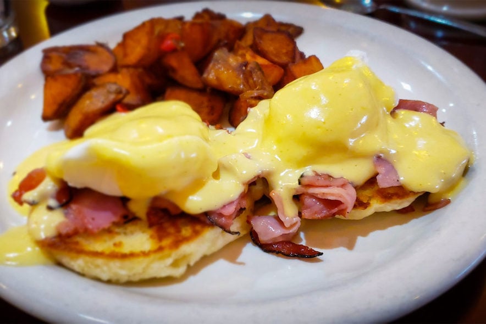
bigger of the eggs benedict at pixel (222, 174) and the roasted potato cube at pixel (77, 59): eggs benedict
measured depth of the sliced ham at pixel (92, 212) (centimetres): 27.3
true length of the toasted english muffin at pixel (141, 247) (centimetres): 8.7
